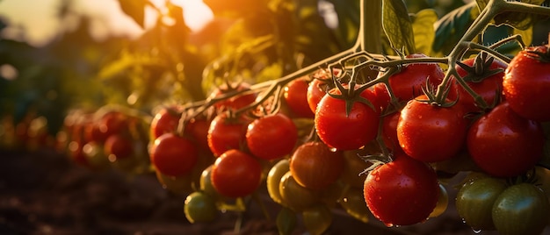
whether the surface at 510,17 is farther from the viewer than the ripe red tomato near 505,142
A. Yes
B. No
A
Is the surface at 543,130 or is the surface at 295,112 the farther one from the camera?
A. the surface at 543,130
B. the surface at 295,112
B
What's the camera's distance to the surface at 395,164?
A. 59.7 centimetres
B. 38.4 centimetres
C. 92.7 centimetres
A
